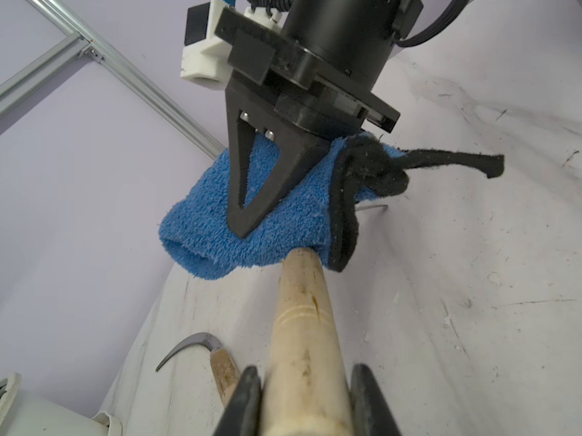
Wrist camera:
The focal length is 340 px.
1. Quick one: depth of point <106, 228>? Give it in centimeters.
67.1 cm
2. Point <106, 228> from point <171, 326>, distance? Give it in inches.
9.6 in
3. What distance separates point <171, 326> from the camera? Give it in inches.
21.8 in
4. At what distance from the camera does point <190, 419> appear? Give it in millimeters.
382 mm
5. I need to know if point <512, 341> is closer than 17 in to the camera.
Yes
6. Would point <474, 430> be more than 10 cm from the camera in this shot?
Yes
